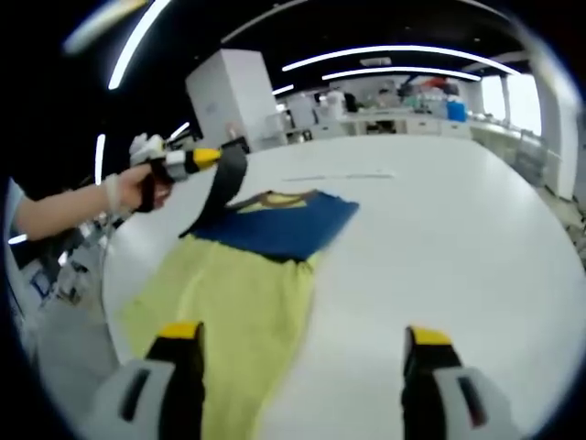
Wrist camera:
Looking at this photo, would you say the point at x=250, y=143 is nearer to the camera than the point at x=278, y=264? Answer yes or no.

no

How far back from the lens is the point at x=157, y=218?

26 inches

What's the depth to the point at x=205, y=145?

111 inches

